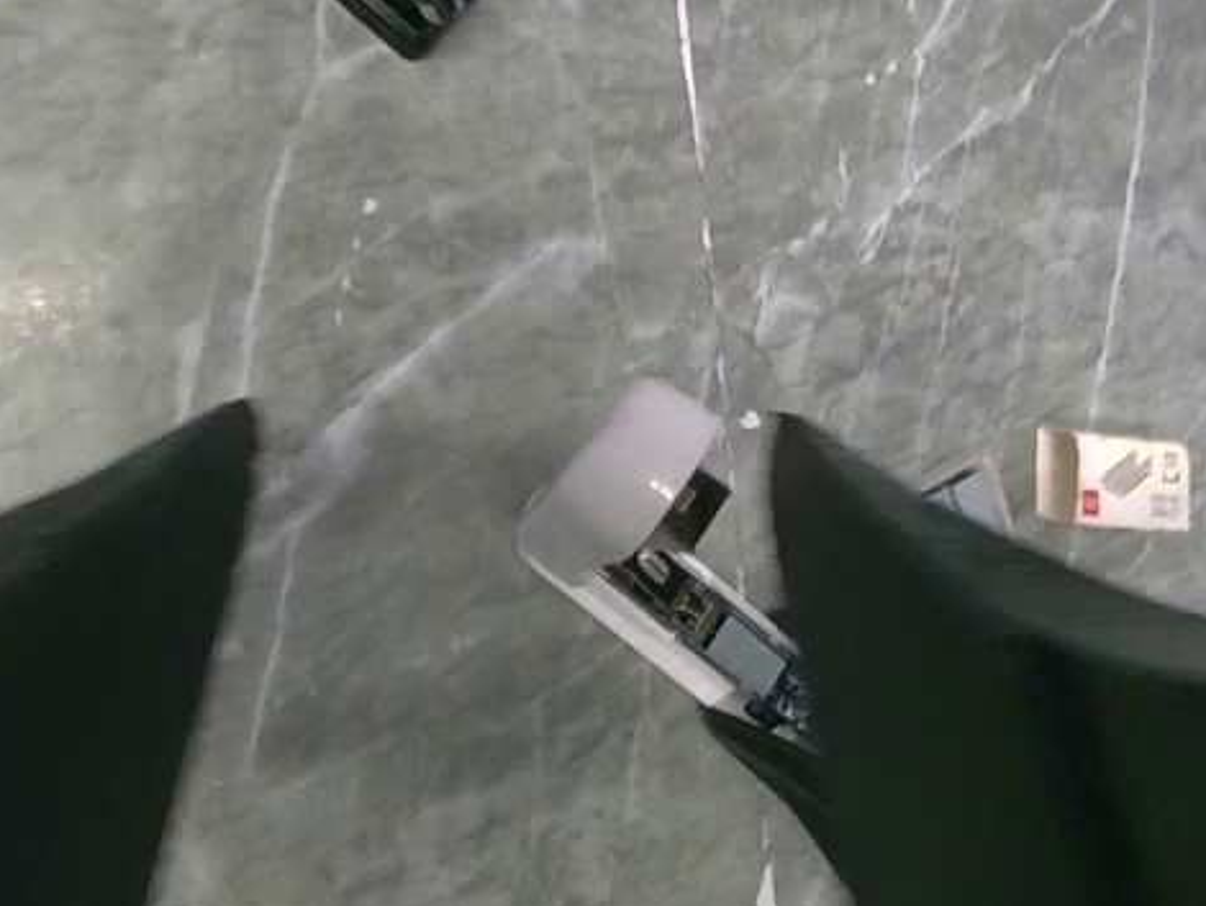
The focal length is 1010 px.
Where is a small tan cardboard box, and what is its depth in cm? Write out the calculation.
Location: (1096, 478)
Endpoints: (1107, 526), (1118, 437)
Size in pixels = √((1118 − 1107)² + (526 − 437)²) = 90 px
Actual size ≈ 3.0 cm
Distance = focal length × actual size ÷ size in pixels = 1010 × 3.0 ÷ 90 = 33.7 cm
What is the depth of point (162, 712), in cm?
11.4
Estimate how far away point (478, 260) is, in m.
0.270
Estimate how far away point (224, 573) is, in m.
0.135
